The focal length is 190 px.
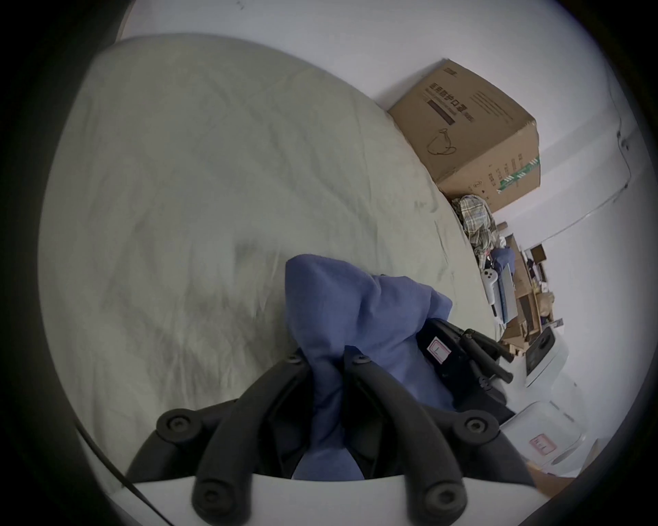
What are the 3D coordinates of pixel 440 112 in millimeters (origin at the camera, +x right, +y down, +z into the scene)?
(469, -638, 566)

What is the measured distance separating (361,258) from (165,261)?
6.74 inches

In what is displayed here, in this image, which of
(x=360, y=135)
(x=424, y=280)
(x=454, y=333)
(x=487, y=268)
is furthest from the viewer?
(x=487, y=268)

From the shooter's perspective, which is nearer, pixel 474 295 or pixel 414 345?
pixel 414 345

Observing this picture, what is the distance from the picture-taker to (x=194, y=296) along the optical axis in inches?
3.89

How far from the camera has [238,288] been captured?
0.118 metres

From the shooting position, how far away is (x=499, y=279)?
0.651 metres

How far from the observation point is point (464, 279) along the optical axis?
40.1cm

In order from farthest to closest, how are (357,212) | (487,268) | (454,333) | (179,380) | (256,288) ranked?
(487,268) → (357,212) → (454,333) → (256,288) → (179,380)

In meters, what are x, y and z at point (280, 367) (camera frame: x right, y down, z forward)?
(-0.023, 0.048, 0.079)

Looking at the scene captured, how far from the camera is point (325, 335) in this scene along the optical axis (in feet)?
0.318

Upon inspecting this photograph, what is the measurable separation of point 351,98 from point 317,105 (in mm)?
321

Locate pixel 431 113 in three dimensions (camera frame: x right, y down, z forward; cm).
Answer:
(44.6, -65.5, 60.3)

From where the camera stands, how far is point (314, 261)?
10.7cm

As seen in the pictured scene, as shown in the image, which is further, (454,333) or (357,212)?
(357,212)

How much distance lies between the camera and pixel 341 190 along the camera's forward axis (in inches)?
8.79

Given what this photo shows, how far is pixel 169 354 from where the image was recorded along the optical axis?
0.253 ft

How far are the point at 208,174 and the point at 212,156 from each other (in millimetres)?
25

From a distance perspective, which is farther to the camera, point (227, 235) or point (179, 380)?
point (227, 235)

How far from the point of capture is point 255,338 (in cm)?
11.2

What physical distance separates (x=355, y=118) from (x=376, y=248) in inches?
15.10

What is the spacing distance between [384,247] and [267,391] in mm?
203

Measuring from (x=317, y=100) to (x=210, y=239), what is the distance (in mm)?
395
